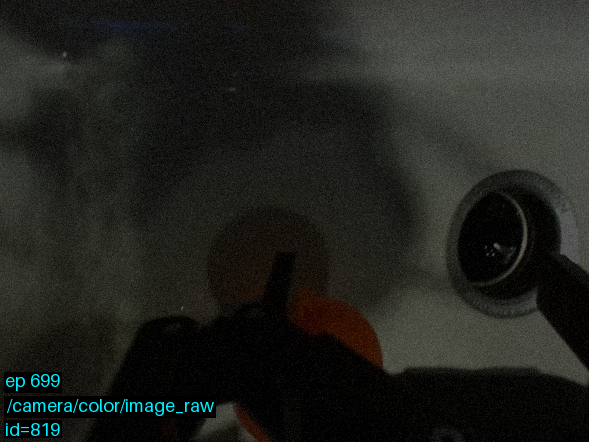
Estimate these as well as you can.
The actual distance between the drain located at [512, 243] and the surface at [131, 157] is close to 286 mm.
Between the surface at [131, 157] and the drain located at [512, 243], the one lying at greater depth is the drain located at [512, 243].
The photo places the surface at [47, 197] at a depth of 261 mm.
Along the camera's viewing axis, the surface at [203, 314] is 291 mm out.
